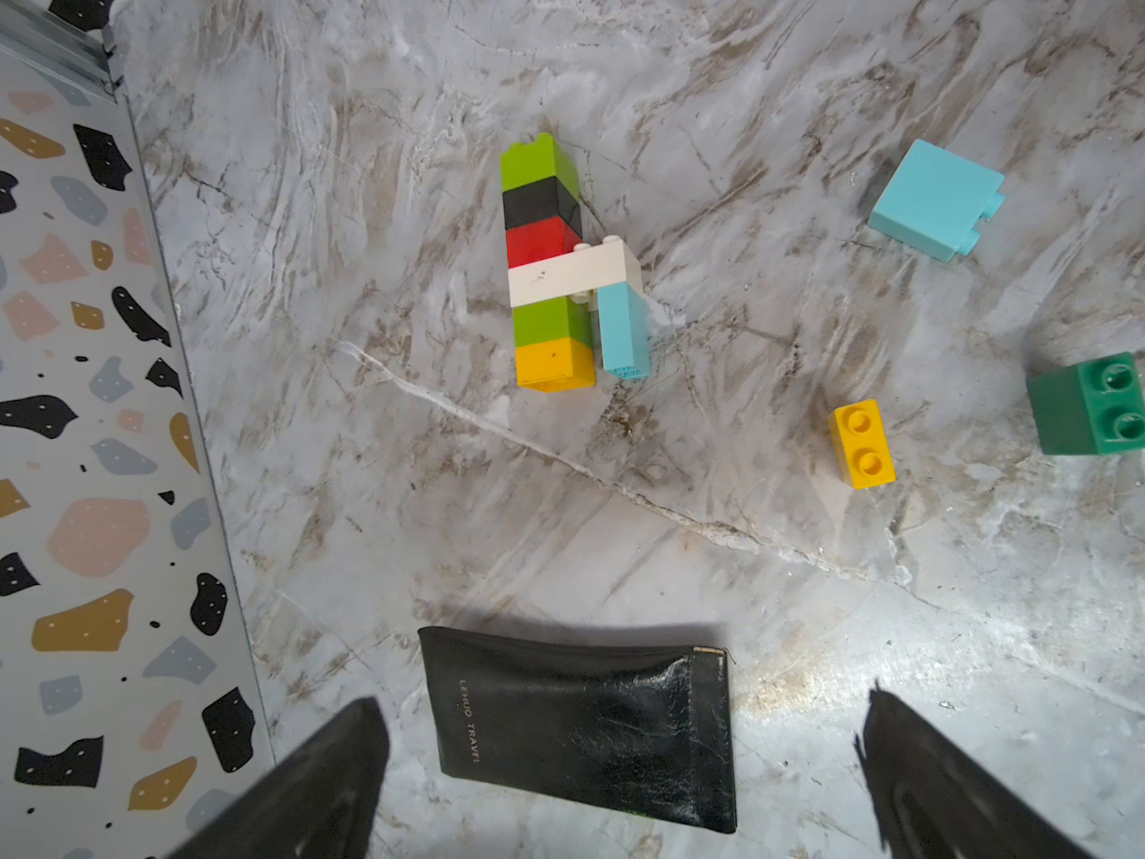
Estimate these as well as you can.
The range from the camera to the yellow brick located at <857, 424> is 196 mm.
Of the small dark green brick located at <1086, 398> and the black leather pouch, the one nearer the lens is the small dark green brick.
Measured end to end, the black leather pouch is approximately 168 mm.
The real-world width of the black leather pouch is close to 79 mm.
